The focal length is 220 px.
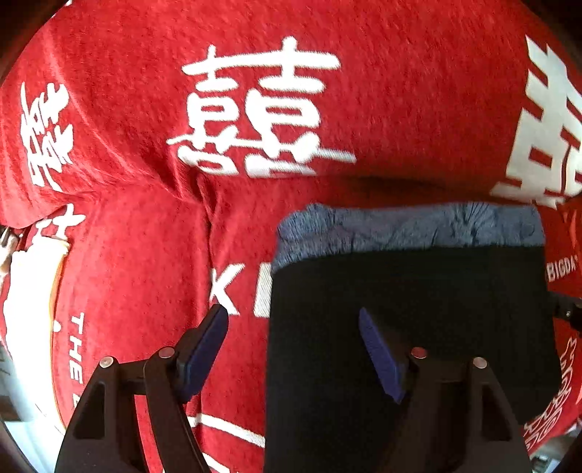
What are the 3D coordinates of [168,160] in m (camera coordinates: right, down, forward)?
(-0.135, -0.095, 0.203)

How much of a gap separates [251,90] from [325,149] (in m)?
0.085

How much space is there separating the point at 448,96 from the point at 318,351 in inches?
8.70

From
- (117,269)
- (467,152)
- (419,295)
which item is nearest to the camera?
(419,295)

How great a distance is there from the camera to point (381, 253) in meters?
0.129

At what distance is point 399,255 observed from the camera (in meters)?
0.127

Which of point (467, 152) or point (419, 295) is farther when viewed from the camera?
point (467, 152)

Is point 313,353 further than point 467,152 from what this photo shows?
No

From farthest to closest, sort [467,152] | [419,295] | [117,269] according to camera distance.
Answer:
[117,269], [467,152], [419,295]

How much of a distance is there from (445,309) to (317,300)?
80 millimetres

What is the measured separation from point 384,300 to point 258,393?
0.140 m

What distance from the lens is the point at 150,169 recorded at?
19.4 centimetres

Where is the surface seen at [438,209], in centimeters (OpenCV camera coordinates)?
(10.3, -2.7, 13.3)

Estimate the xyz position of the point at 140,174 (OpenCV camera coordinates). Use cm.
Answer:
(-16.7, -8.0, 19.6)

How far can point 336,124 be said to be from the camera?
0.535ft

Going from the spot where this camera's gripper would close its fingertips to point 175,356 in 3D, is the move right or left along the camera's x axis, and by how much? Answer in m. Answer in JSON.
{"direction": "left", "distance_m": 0.044}

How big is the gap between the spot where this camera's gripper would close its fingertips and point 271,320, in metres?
0.022

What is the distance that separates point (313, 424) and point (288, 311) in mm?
72

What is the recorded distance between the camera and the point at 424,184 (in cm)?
21.7

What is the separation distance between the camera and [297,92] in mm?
152

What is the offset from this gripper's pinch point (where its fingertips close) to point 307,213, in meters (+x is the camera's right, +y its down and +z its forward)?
(0.010, -0.059, 0.026)

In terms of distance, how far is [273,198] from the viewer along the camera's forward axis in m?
0.244

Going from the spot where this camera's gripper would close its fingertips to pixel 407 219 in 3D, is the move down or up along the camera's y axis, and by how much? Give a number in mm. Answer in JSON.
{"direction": "up", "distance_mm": 54}

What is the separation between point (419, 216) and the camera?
0.132 meters

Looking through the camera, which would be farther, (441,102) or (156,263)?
(156,263)

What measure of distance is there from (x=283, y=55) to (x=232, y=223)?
18.2 centimetres

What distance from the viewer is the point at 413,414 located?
0.045 m
